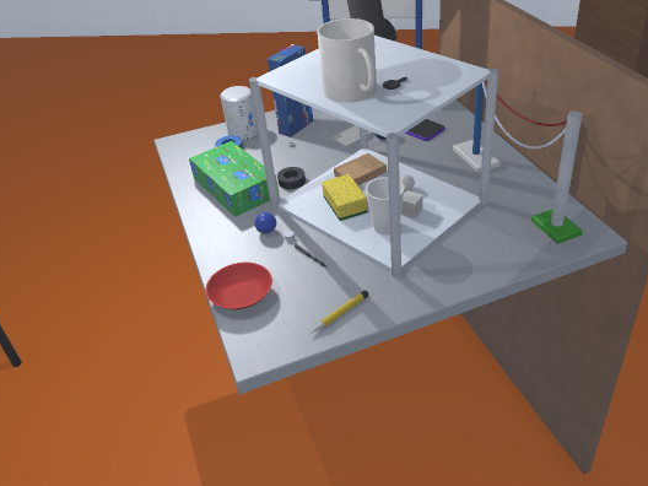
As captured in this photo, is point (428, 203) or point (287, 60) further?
point (287, 60)

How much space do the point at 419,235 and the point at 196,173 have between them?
51.1 centimetres

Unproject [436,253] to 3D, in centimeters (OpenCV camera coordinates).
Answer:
(20.7, 1.9, 118.4)

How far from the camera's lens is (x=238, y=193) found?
130.0 cm

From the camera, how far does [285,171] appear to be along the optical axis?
1405 millimetres

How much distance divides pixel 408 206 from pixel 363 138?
0.882 feet

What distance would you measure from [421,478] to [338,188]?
34.70 inches

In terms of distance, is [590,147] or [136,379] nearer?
[590,147]

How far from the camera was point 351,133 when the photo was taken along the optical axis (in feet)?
5.05

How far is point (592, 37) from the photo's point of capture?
2.28 metres

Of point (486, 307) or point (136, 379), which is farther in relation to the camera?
point (136, 379)

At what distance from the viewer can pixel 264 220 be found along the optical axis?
49.02 inches

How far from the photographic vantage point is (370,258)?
1.19 m

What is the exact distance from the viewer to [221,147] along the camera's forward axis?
4.705 feet

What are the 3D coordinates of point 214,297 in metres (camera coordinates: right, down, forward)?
(-0.188, 0.093, 1.131)

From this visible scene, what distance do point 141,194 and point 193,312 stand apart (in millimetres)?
815

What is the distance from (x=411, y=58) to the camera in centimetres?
117.2
